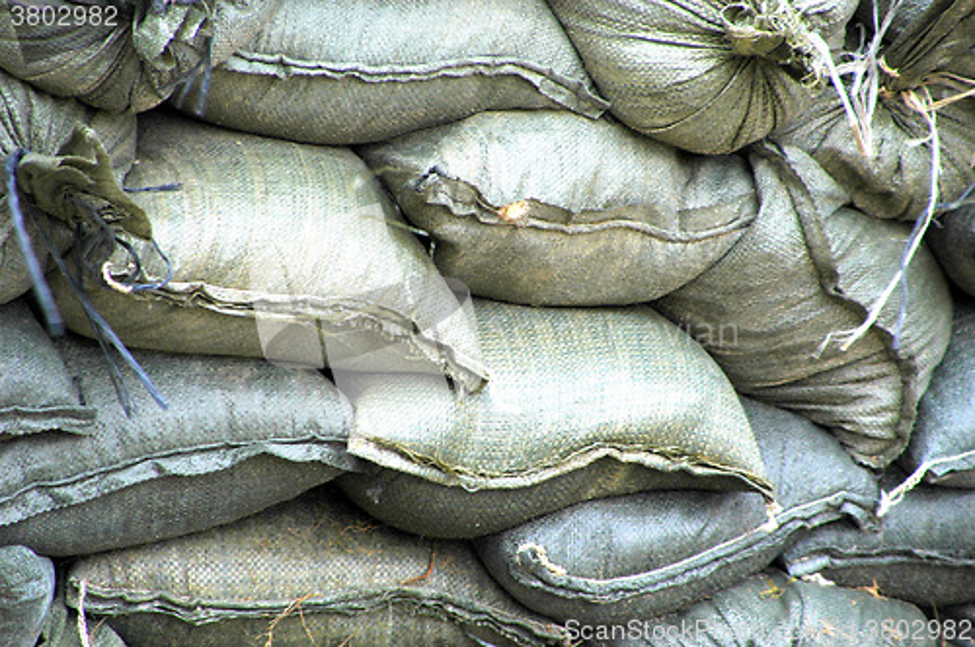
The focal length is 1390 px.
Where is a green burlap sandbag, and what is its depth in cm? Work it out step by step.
Location: (277, 262)
Edge pixels: (71, 258), (472, 328)
Apparent span = √((472 - 71)² + (328 - 258)²) = 407 px
True span ≈ 46.0 cm
Depth = focal length × true span / apparent span = 1390 × 46.0 / 407 = 157.1 cm
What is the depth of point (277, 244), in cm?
154.1
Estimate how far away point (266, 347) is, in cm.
162.3
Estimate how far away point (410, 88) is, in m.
1.60
